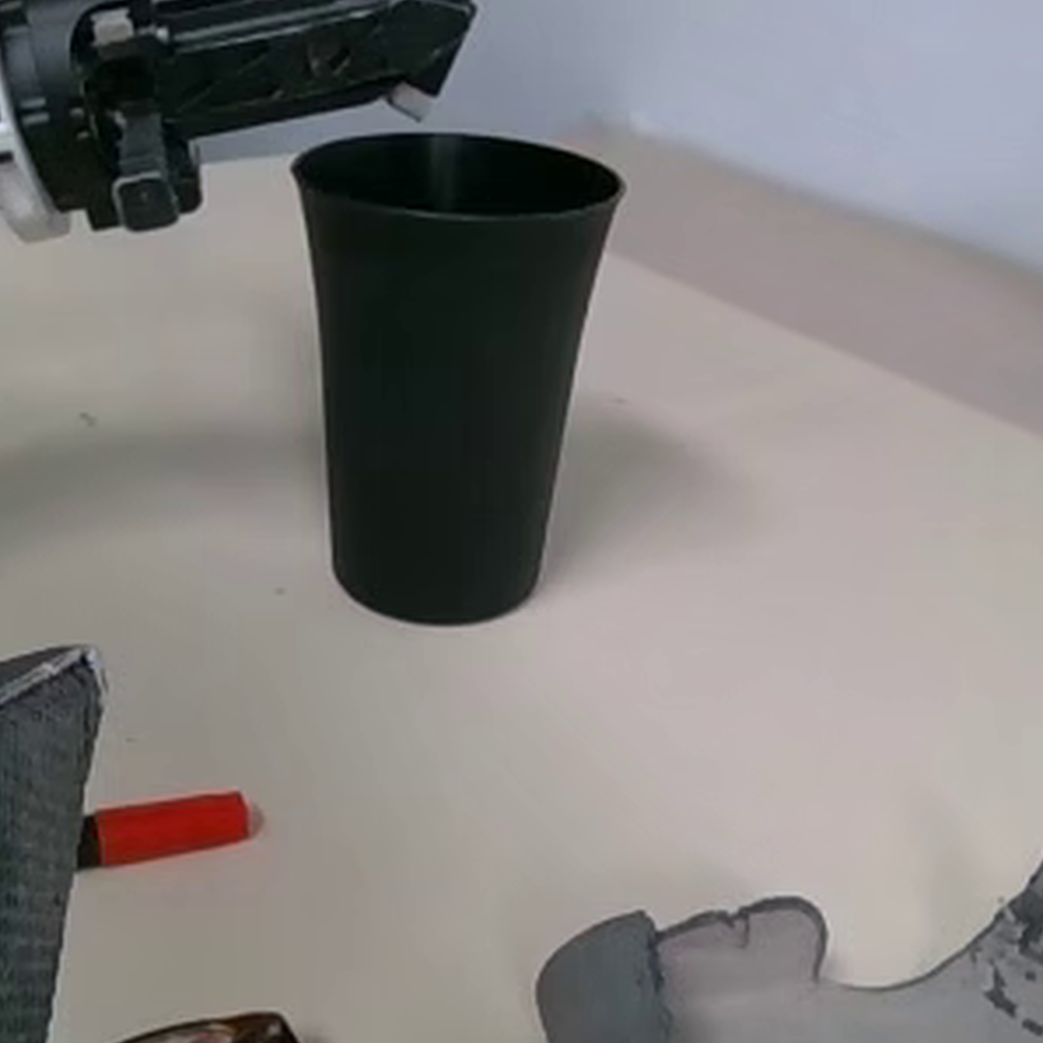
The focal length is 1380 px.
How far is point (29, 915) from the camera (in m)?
0.086
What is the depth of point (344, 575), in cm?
39.2
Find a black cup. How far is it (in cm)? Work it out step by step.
Pixel: (435, 498)
Opposite edges: (454, 139), (501, 613)
Apparent span = sqrt((501 - 454)**2 + (613 - 139)**2) = 476 px
Physical span ~ 12.9 cm
Depth = focal length * physical span / apparent span = 1380 * 12.9 / 476 = 37.4 cm
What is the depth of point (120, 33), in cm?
30.0
